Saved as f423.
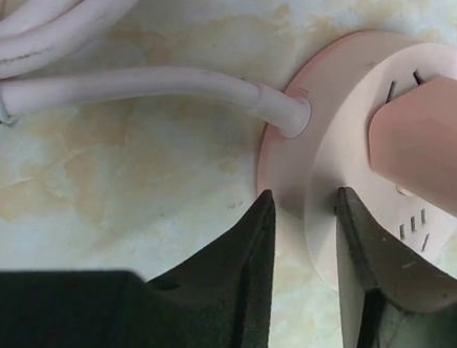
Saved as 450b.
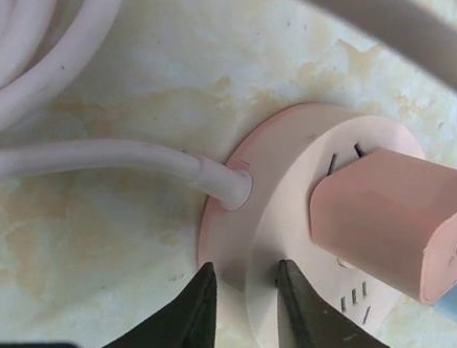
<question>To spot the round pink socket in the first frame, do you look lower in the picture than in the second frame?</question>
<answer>No</answer>
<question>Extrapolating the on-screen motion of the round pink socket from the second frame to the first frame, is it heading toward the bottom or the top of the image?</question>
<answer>The top</answer>
